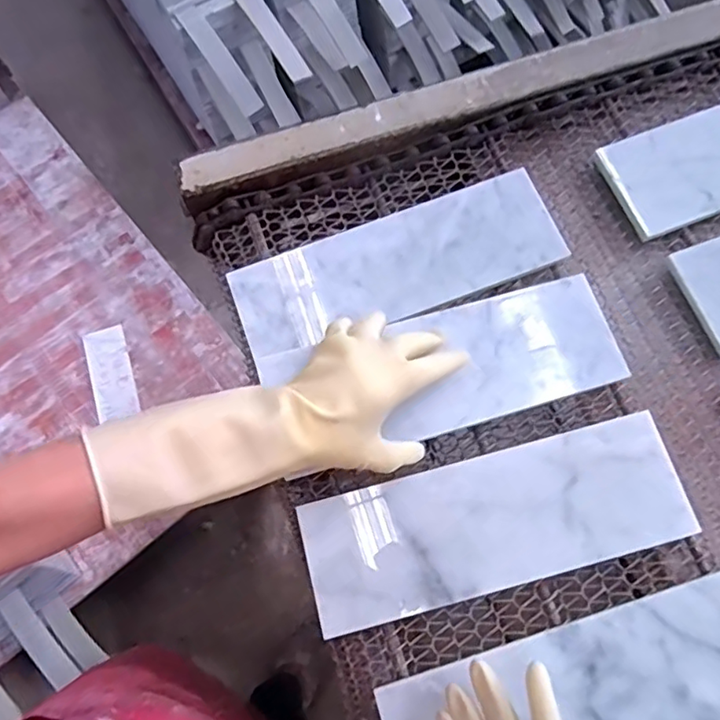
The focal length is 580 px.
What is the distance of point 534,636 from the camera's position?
1.491 ft

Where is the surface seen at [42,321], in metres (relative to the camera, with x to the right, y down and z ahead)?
(-0.660, -0.079, 1.209)

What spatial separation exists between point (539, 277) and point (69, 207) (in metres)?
1.143

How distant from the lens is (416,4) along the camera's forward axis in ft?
4.070

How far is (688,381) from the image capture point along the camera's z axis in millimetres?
528

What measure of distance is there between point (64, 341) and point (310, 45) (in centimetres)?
77.2

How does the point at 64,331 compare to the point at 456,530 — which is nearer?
the point at 456,530

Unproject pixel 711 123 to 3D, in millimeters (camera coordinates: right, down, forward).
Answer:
(359, -242, 595)

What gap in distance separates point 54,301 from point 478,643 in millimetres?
1110

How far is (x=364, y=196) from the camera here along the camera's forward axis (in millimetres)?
607

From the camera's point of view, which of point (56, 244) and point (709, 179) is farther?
point (56, 244)

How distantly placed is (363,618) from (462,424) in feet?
0.572

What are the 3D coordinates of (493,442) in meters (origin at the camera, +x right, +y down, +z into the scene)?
(0.118, 0.073, 0.515)

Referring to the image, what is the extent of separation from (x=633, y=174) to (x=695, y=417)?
9.63 inches

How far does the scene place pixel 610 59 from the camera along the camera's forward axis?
2.087ft

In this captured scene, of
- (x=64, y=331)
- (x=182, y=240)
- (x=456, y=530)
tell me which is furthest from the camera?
(x=182, y=240)

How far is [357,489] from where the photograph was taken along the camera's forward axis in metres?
0.490

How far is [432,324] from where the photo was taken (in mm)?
513

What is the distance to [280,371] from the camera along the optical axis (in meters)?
0.507

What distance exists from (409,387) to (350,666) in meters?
0.235

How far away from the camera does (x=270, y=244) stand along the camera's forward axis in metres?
0.590

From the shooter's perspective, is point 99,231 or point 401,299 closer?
point 401,299

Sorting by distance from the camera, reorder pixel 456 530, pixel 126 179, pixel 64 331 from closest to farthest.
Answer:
pixel 456 530 → pixel 64 331 → pixel 126 179
